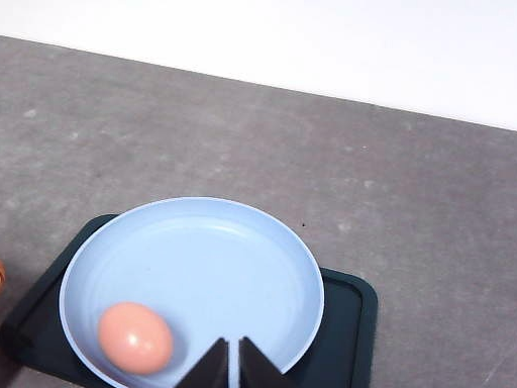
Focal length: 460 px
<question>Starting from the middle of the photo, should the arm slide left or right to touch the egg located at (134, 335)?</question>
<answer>Left</answer>
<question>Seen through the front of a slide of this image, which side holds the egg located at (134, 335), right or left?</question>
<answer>Left</answer>
